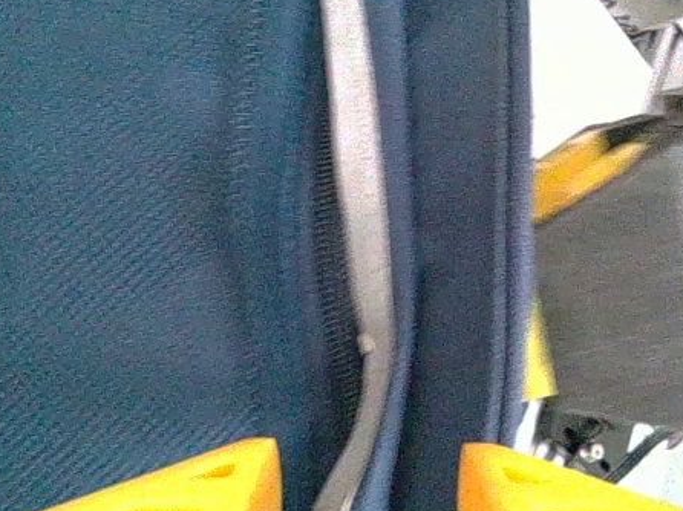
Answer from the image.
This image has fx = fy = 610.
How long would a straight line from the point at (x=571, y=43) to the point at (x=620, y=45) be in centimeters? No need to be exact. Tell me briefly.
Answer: They're about 7 centimeters apart.
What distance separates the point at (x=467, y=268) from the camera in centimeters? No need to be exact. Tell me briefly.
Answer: Somewhere near 13 centimeters.
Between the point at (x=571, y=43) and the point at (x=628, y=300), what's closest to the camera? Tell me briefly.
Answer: Should be the point at (x=628, y=300).
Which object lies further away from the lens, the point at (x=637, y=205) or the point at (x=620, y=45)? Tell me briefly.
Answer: The point at (x=620, y=45) is further.
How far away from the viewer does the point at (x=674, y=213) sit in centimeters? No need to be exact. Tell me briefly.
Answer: It's roughly 11 centimeters from the lens.
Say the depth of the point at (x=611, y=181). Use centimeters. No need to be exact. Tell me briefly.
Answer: The depth is 11 centimeters.
